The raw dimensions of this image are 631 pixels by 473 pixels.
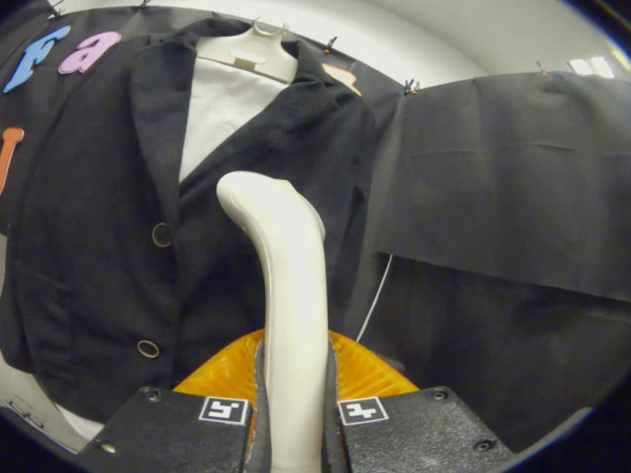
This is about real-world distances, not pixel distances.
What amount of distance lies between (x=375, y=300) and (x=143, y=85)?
0.872m

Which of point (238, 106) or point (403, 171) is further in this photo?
point (403, 171)

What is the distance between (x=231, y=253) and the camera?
20.7 centimetres

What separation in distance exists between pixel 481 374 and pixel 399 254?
48.4 cm

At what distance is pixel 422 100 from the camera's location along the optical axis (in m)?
0.768

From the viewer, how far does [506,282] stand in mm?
487

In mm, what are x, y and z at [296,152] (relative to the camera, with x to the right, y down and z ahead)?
(-18, -91, 234)

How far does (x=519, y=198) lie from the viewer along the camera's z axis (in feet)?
1.519

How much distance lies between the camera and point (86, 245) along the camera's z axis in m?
0.152

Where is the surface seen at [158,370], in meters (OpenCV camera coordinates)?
(-0.136, 0.140, 0.168)

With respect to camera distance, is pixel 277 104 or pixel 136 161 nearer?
pixel 136 161

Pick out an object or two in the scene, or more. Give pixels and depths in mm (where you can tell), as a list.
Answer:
- garment steamer (289,280): 122 mm
- pale hanger (248,53)
- dark jacket (98,215): 158 mm
- white cord (376,296)
- white shirt (221,110): 213 mm

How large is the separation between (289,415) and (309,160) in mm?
233

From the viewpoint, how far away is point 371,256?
81.5 centimetres

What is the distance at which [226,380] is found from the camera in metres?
0.084

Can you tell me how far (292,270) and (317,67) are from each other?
0.278m

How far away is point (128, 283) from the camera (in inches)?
6.66

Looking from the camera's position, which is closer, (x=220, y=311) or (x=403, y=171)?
(x=220, y=311)
